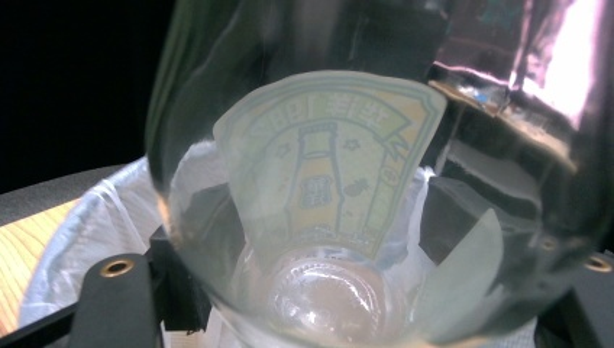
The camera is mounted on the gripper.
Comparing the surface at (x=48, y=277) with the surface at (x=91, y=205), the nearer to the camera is the surface at (x=48, y=277).
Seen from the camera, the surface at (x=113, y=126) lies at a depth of 141.0 cm.
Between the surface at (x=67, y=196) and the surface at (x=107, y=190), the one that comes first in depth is the surface at (x=107, y=190).
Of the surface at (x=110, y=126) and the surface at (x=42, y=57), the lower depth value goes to the surface at (x=42, y=57).
